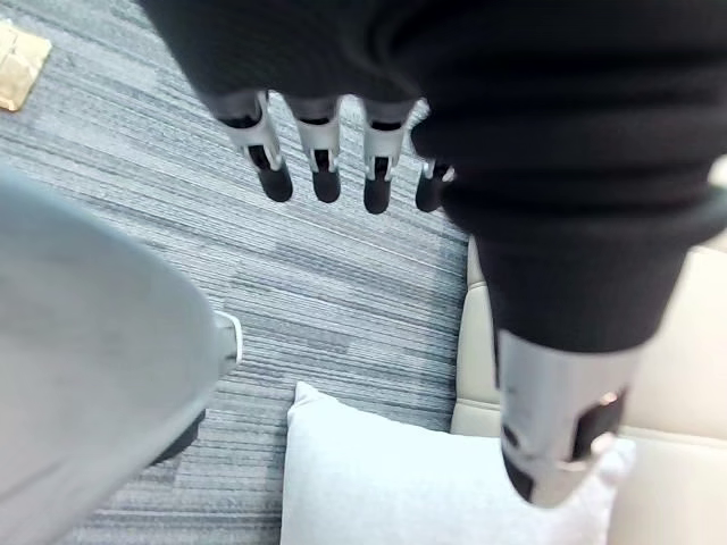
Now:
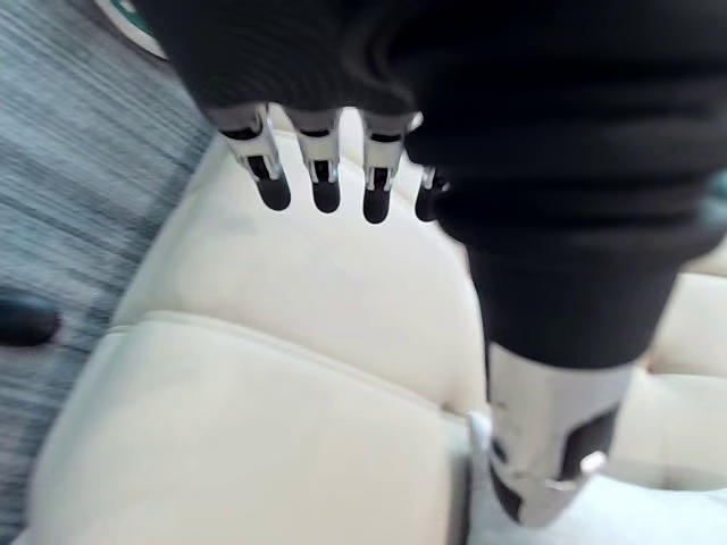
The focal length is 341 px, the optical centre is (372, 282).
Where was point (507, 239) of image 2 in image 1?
on the gripper
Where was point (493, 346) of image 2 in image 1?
on the gripper
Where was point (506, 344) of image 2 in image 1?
on the gripper
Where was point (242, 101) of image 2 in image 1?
on the gripper
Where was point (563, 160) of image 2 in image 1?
on the gripper
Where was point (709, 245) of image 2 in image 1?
on the gripper
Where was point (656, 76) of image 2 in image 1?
on the gripper
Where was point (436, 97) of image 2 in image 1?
on the gripper
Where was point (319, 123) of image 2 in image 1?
on the gripper
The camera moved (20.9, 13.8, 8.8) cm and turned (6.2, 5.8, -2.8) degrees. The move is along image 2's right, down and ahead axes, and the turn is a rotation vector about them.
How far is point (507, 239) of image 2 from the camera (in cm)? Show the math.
Match in image 1: it moves with the camera, so can't triangulate
Estimated depth ≈ 5.0 cm
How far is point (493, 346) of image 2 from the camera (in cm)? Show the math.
Match in image 1: it moves with the camera, so can't triangulate
Estimated depth ≈ 6.7 cm
